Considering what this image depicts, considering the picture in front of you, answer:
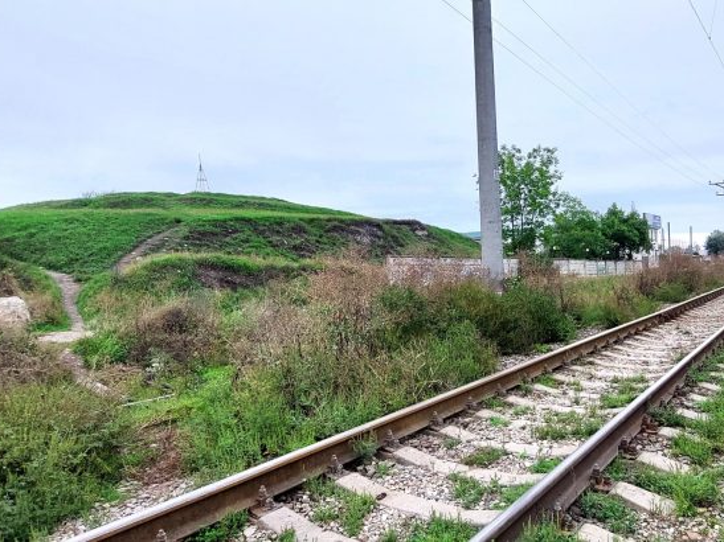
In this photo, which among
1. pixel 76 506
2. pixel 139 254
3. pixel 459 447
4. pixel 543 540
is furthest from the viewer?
pixel 139 254

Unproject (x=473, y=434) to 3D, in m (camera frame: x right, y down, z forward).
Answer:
(1.09, 1.60, 5.31)

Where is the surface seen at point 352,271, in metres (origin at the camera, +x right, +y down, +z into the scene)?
(-0.16, 0.01, 8.71)

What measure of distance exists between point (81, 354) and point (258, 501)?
28.5ft

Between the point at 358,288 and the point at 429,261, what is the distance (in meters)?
2.82

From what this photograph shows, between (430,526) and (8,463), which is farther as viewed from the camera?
(8,463)

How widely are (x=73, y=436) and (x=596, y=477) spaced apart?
13.8 feet

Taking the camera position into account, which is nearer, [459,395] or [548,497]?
[548,497]

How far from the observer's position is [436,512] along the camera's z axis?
3.63 m

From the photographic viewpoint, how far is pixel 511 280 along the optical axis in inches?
475

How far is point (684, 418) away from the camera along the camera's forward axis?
218 inches

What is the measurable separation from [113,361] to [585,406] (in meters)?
8.19

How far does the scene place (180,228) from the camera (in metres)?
34.4

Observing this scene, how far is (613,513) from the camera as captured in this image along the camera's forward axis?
3.55 meters

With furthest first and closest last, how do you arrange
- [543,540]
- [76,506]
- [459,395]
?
[459,395]
[76,506]
[543,540]

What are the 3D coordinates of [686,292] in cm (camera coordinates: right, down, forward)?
(1313, 89, 2233)

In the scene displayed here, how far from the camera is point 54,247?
2880 centimetres

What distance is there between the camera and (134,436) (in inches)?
206

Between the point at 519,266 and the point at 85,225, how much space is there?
2873cm

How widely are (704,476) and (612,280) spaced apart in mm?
18827

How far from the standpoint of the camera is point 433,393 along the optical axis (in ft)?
21.2

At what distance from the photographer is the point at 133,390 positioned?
7.80 metres
